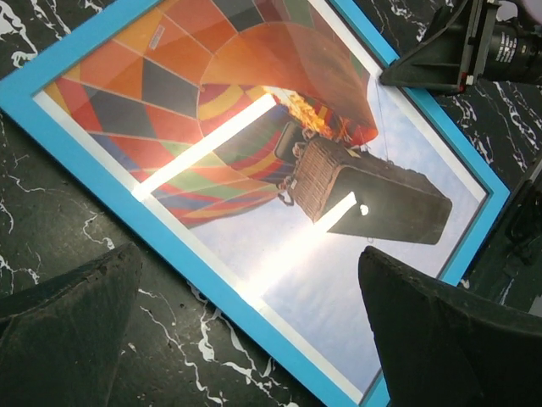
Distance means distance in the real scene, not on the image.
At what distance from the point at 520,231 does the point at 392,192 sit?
0.929ft

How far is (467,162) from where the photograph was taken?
0.488 m

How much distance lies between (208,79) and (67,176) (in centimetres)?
15.8

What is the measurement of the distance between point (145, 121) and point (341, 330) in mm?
277

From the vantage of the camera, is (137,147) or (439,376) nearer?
(439,376)

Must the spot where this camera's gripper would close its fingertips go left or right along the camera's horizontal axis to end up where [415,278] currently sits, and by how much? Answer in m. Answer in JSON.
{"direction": "right", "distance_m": 0.050}

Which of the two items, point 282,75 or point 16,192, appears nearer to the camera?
point 16,192

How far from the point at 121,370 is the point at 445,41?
44.8cm

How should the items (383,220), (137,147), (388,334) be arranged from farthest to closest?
(383,220) > (137,147) > (388,334)

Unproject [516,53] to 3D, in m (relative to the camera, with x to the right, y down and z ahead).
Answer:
(0.260, -0.159, 0.399)

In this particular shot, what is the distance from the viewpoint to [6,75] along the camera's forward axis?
0.281 meters

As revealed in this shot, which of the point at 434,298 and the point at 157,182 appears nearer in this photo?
the point at 434,298

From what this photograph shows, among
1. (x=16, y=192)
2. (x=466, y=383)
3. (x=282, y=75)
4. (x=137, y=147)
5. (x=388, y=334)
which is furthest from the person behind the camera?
(x=282, y=75)

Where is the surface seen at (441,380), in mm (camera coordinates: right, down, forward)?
(40, 41, 86)

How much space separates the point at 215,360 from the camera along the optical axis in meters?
0.318

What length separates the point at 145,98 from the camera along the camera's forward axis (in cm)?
32.2

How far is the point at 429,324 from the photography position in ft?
0.300

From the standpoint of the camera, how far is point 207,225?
0.329 m

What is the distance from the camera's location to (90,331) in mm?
102

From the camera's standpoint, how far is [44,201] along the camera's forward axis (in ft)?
0.911

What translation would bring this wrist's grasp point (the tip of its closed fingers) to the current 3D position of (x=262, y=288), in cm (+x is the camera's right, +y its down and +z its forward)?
(0.1, 6.1, 19.4)

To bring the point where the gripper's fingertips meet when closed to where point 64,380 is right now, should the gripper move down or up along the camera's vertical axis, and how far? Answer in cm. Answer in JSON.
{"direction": "down", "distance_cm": 2.5}

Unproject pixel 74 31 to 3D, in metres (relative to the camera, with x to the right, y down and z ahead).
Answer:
(-0.165, -0.145, 0.300)

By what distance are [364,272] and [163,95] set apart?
26.2 cm

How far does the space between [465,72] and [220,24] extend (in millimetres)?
265

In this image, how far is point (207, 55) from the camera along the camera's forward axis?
35.7 cm

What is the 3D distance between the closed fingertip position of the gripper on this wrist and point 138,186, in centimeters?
19.1
